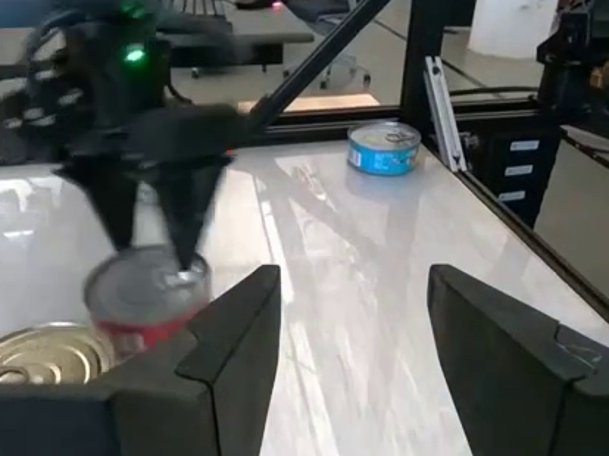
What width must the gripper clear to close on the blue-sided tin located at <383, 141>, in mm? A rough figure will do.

Looks like 81 millimetres.

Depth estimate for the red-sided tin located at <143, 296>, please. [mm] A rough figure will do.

About 281 millimetres from the camera.

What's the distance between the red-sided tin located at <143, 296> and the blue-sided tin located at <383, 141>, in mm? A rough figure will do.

The distance is about 359 millimetres.

